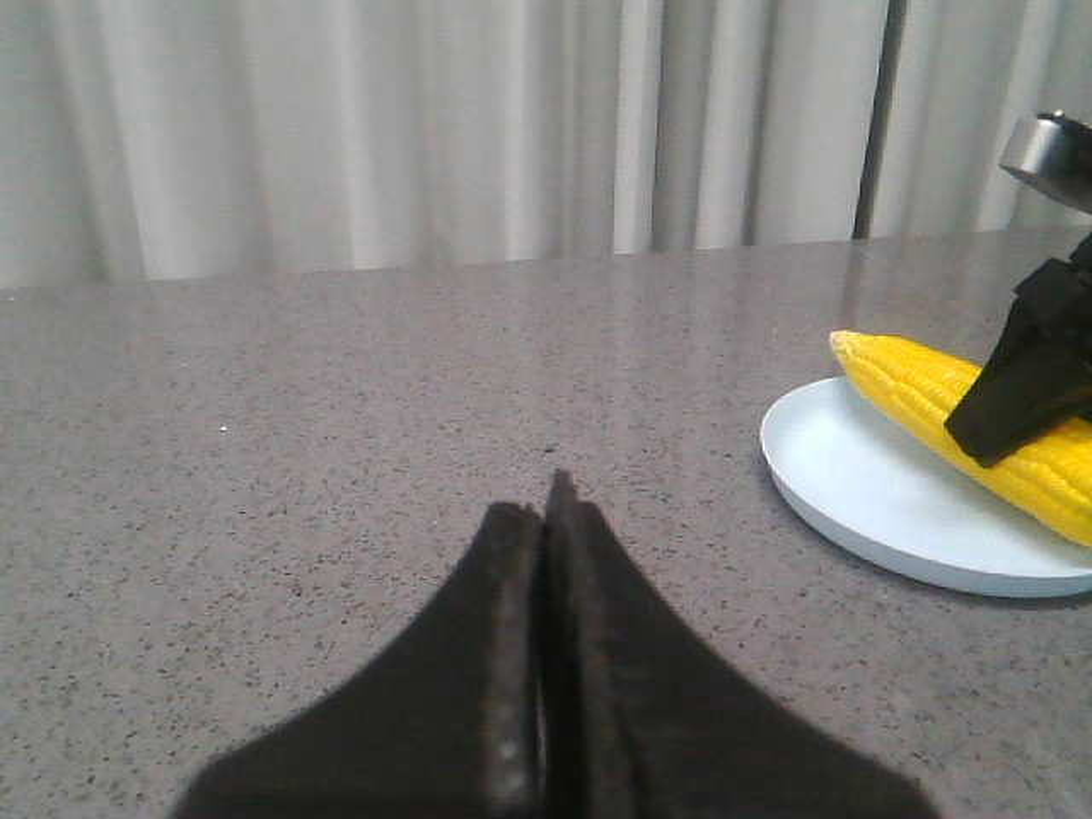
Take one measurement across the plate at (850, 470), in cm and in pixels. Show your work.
True size ≈ 15.3 cm
Opposite edges: (768, 410), (1035, 597)
Apparent size = √((1035 - 768)² + (597 - 410)²) = 326 px
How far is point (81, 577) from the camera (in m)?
0.367
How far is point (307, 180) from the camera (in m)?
0.733
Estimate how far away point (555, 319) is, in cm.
63.8
